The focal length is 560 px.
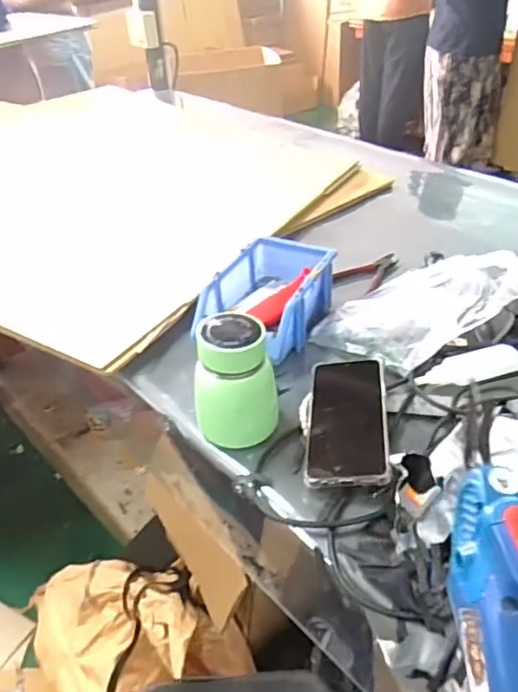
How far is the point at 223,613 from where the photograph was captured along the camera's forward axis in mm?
861

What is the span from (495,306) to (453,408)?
11.1 cm

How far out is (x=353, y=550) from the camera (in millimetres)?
468

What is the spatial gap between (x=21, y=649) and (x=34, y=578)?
1.101 feet

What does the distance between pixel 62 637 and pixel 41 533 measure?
0.564 meters

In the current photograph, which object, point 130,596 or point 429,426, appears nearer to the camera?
point 429,426

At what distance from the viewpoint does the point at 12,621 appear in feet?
4.316

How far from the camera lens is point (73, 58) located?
2371 mm

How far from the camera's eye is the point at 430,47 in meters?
2.163

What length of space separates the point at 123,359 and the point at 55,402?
3.772 ft

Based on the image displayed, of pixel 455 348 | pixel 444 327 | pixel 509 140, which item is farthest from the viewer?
pixel 509 140

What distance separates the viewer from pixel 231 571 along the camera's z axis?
854 mm

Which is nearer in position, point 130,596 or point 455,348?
point 455,348

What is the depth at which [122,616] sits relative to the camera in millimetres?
1011

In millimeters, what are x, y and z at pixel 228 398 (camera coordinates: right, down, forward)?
(-29, 51, 542)

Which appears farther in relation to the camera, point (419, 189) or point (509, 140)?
point (509, 140)

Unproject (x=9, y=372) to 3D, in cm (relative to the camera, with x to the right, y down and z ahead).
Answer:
(-80.1, 8.3, 180.8)

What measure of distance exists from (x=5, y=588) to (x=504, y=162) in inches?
89.34

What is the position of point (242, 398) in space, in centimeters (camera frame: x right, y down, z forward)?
(-1.6, 5.1, 54.2)

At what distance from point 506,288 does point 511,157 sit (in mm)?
1906

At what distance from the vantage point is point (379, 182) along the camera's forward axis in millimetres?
1044

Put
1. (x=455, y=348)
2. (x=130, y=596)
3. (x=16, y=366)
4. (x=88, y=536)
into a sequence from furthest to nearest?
(x=16, y=366)
(x=88, y=536)
(x=130, y=596)
(x=455, y=348)

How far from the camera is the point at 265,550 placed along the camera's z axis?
83.9cm
